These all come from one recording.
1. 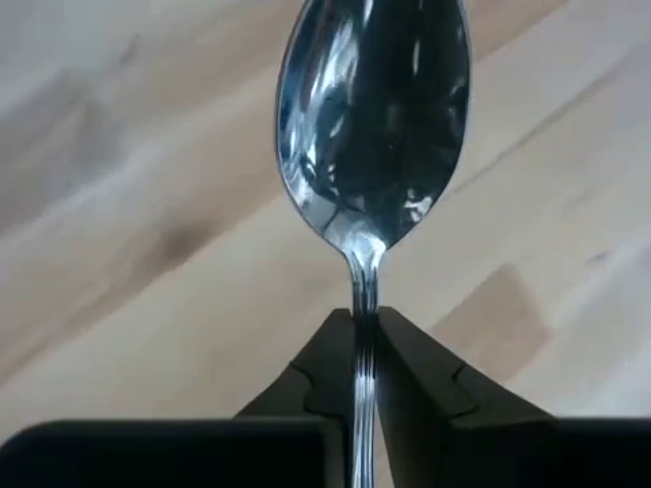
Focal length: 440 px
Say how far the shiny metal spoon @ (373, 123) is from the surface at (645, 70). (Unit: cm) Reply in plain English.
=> The Euclidean distance from the shiny metal spoon @ (373, 123) to the surface at (645, 70) measures 24.9 centimetres.
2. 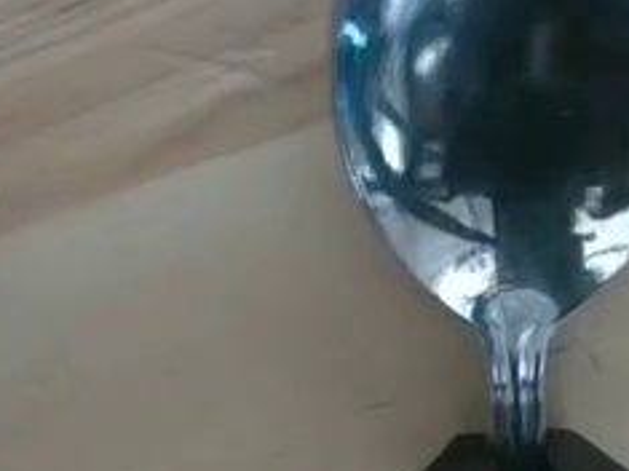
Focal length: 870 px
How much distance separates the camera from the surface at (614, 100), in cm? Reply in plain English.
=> The depth of the surface at (614, 100) is 9.0 centimetres.
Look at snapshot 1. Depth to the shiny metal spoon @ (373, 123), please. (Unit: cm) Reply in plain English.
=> Relative to the camera, the shiny metal spoon @ (373, 123) sits at a depth of 9.3 centimetres.
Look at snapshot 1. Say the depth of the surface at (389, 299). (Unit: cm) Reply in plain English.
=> The distance from the camera to the surface at (389, 299) comes out to 19.4 centimetres.
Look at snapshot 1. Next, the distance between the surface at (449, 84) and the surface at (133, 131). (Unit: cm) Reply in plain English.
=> The surface at (133, 131) lies at a distance from the surface at (449, 84) of about 12.4 centimetres.
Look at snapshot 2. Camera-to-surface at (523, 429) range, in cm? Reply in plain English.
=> The estimated depth of the surface at (523, 429) from the camera is 9.6 centimetres.
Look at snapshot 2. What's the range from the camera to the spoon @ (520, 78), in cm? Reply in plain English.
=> The estimated depth of the spoon @ (520, 78) from the camera is 9.0 centimetres.
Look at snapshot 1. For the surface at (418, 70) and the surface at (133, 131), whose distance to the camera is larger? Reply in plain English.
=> For the surface at (418, 70) versus the surface at (133, 131), the deeper object is the surface at (133, 131).
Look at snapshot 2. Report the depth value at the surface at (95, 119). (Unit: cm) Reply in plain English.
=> The picture puts the surface at (95, 119) at a depth of 10.2 centimetres.
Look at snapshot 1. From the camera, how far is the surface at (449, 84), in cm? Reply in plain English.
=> In camera coordinates, the surface at (449, 84) has a depth of 9.4 centimetres.
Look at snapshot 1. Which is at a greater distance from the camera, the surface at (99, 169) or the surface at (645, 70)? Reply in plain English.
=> For the surface at (99, 169) versus the surface at (645, 70), the deeper object is the surface at (645, 70).
